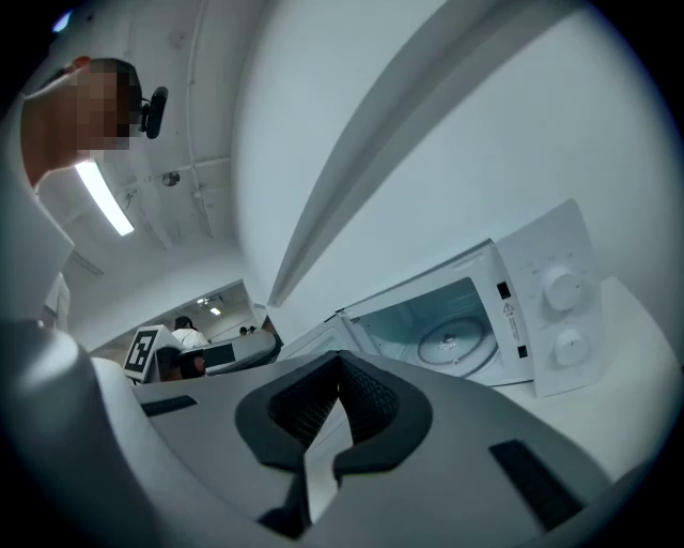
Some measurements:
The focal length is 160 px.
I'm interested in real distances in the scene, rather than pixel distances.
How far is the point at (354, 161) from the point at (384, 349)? My estimate is 70.0 cm.
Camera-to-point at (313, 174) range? It's roughly 59.7 cm from the lens.
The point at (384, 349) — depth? Roughly 42.1 cm from the viewpoint.
